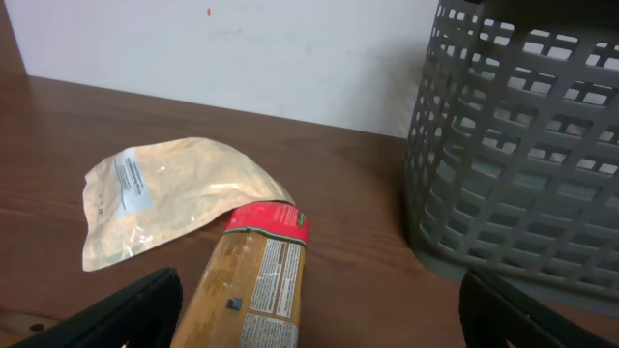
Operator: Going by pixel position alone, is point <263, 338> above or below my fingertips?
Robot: below
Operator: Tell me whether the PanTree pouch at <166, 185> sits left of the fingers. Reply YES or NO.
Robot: YES
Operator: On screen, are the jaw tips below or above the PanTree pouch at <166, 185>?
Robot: below
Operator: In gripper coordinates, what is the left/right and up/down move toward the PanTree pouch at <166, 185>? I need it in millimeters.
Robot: left: 152 and down: 83
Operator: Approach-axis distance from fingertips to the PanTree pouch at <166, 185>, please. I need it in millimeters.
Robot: 219
